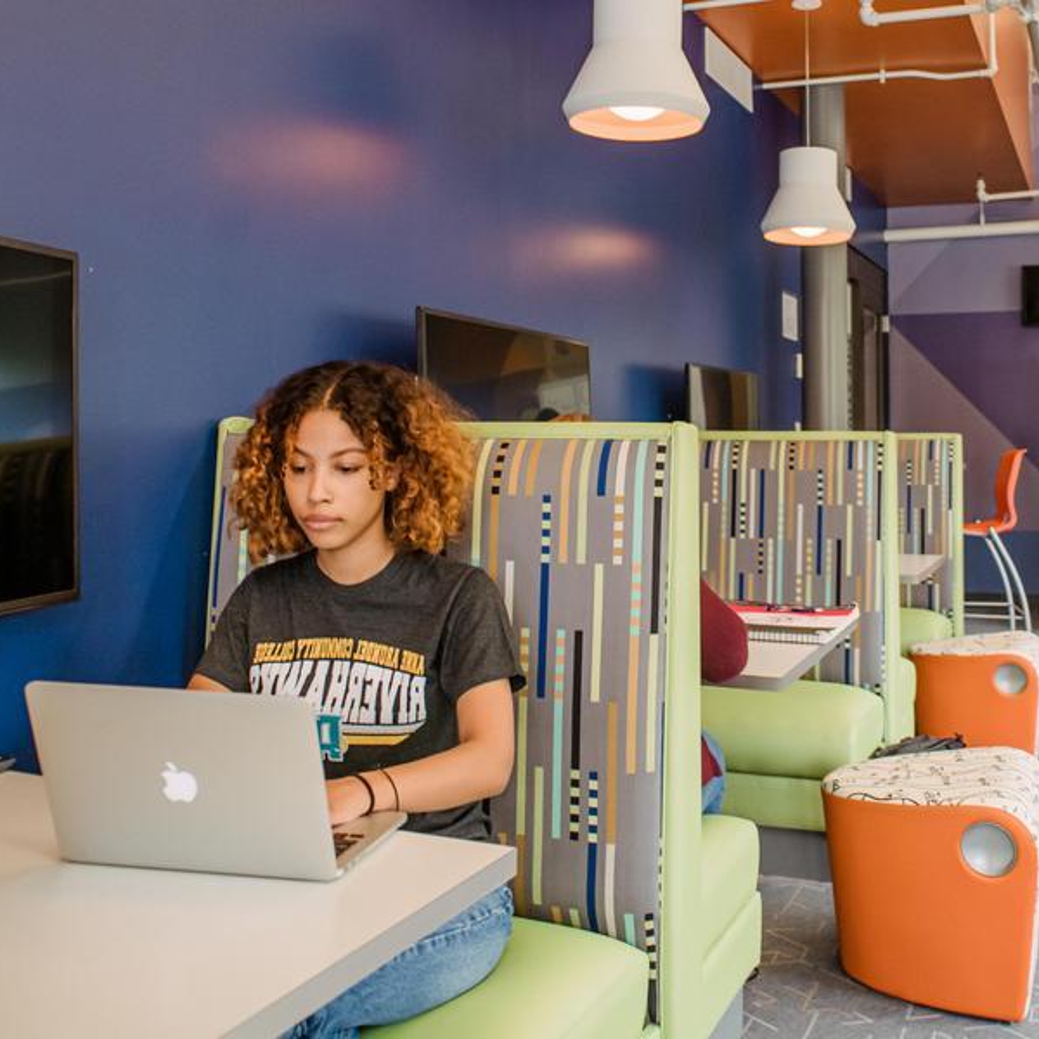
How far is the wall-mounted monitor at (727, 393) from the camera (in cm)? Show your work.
Edges: (686, 396), (759, 396)
True span ≈ 31.0 cm
Span in the image = 759 - 686 = 73 px
Focal length ≈ 1240 px
Distance from the camera = focal length × true span / span in the image = 1240 × 31.0 / 73 = 526.6 cm
